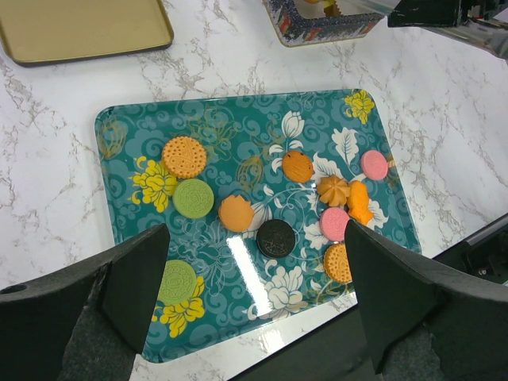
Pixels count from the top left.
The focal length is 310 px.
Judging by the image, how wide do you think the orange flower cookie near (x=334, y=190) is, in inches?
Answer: 1.4 inches.
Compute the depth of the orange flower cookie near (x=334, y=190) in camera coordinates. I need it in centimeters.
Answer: 38.9 centimeters.
